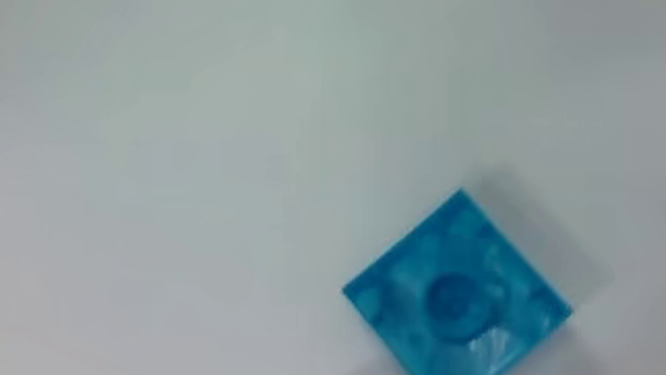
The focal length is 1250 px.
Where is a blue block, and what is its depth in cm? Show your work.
Position in the image: (451, 299)
Endpoints: (403, 239), (510, 366)
Apparent size = sqrt((510 - 403)**2 + (366 - 239)**2) = 166 px
True size ~ 3.0 cm
Depth = focal length * true size / apparent size = 1250 * 3.0 / 166 = 22.6 cm
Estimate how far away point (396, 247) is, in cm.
23.4
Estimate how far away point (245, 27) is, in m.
0.266
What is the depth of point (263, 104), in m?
0.259
